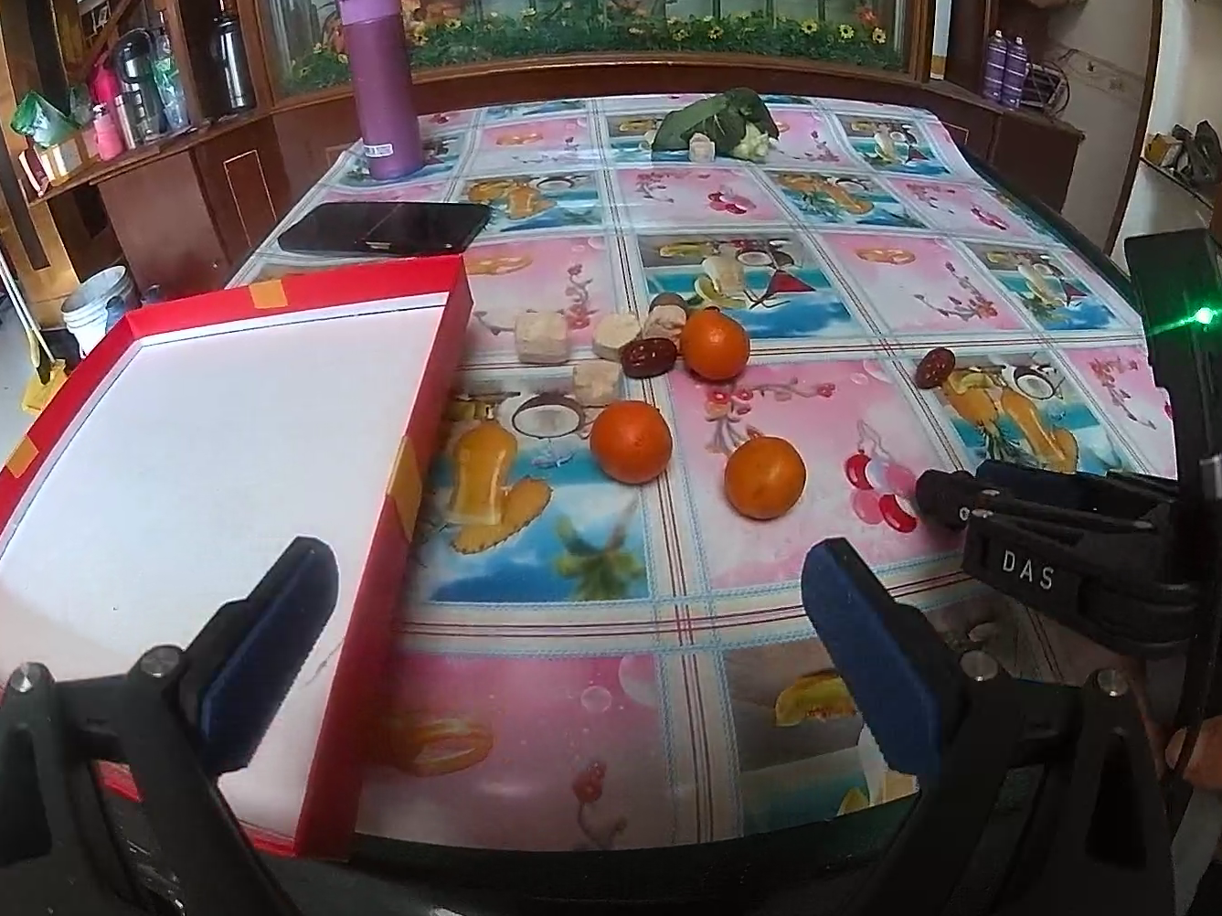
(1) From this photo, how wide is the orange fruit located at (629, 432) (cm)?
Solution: 3.0 cm
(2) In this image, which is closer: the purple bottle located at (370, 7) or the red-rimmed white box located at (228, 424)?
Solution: The red-rimmed white box
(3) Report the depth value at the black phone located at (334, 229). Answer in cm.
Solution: 42.0 cm
